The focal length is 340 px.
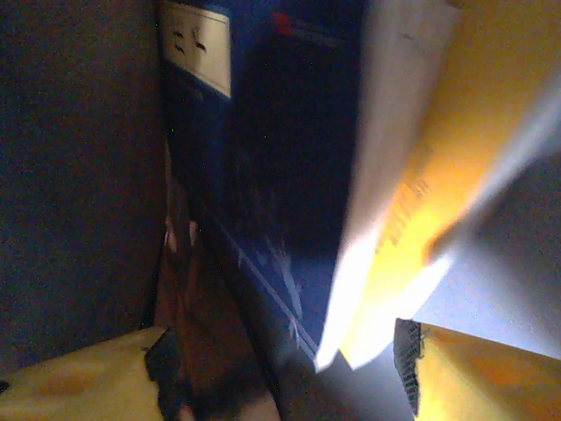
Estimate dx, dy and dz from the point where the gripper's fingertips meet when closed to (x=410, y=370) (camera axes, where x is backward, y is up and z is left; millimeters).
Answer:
(7, -5, -31)

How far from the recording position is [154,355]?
0.079 meters

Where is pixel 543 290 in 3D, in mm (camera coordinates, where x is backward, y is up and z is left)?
(-102, -24, -79)

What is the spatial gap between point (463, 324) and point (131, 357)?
112mm

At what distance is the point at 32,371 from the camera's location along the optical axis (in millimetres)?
68

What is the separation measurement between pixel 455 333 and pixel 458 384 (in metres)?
0.020

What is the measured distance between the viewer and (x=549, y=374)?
6.4 centimetres

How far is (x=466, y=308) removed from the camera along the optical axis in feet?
0.401

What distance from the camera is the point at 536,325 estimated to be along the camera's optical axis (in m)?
0.105

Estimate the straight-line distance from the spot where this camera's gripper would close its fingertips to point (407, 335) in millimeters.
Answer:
31

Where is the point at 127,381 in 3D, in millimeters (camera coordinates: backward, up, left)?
(-66, -34, 30)

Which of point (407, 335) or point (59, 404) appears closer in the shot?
point (59, 404)

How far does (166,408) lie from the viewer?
0.088 m

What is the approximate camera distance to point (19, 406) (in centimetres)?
5.8

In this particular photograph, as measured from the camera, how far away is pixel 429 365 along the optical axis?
0.248 feet

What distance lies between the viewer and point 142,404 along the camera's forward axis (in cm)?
7.2

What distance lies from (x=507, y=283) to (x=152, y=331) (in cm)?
10.9

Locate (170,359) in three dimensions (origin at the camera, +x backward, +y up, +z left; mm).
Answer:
(-90, -39, 30)

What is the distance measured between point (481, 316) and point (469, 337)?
0.048 m

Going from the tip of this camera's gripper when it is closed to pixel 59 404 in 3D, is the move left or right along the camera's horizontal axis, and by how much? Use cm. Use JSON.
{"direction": "left", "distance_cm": 3.9}
